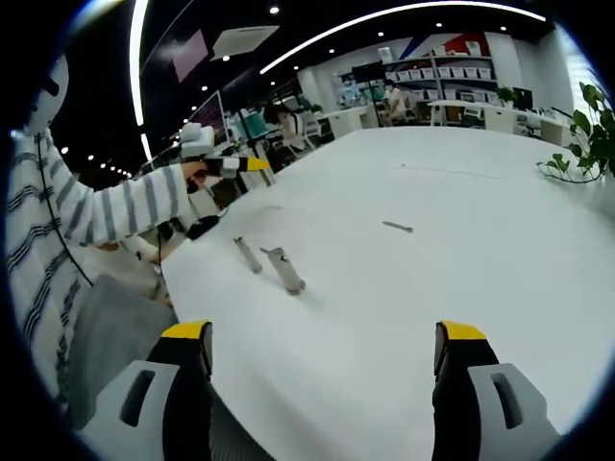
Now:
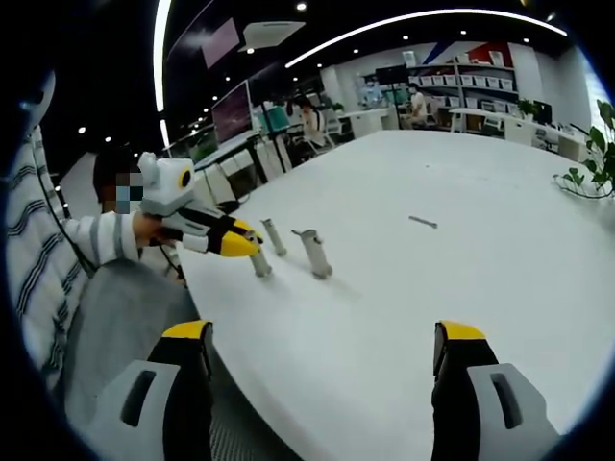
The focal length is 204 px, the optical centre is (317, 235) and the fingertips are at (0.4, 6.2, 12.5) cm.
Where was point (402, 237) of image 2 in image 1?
[376, 244]
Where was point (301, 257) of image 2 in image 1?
[273, 274]
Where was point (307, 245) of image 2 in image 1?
[276, 263]
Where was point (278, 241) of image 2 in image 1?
[252, 258]
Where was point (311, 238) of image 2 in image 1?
[279, 257]
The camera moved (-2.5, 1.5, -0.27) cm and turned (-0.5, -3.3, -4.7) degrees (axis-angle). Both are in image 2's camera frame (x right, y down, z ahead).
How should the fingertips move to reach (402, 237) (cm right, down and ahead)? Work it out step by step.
Match in image 1: (376, 244)
Lens distortion: too large to triangulate
Depth by eye ≈ 28.0 cm
Right of the camera ≈ 12.5 cm
Down from the camera ≈ 0.2 cm
Offset = (right, down, depth) - fingertips = (12.5, 0.2, 28.0) - (0.4, 6.2, 12.5) = (12.1, -6.0, 15.5) cm
Between the fingers? no
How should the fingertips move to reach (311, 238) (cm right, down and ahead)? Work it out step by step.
Match in image 1: (279, 257)
Lens distortion: small
With the camera's turn undone = (279, 257) rotated by (0.5, 3.3, 4.7) degrees = (289, 252)
Shift in x = 289 - 311 = -22 px
Pixels from centre = 289 - 317 = -28 px
Depth = (focal length * move right - pixels from centre * move ahead) / shift = (204 * (-2.5) - (-28) * (-0.27)) / (-22) = (-510 - 7.56) / (-22) = -517.56 / (-22) = 23.5 cm
Right of the camera = (x - centre x) * depth / focal length = (311 - 317) * 23.5 / 204 = -0.7 cm
Down from the camera = (y - centre y) * depth / focal length = (238 - 235) * 23.5 / 204 = 0.3 cm
Offset = (right, down, depth) - fingertips = (-0.7, 0.3, 23.5) - (0.4, 6.2, 12.5) = (-1.1, -5.9, 11.0) cm
Between the fingers? no
